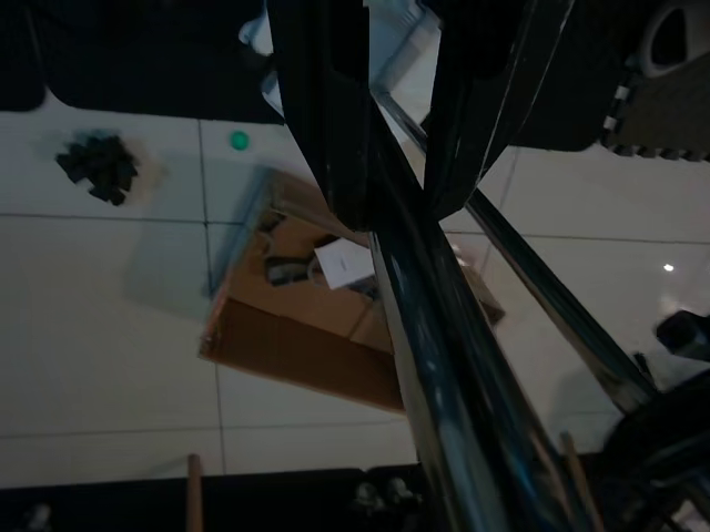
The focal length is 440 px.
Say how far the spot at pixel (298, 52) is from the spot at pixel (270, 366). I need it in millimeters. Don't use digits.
six hundred seventy-six millimetres
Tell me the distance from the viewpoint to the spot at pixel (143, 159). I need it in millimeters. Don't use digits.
six hundred thirty-eight millimetres
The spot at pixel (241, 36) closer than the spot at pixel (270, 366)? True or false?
true
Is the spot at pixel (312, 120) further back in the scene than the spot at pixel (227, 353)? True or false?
false
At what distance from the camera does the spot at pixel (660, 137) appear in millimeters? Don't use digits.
seven hundred thirty-five millimetres
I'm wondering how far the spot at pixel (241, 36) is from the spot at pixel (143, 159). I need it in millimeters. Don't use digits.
two hundred twenty-three millimetres
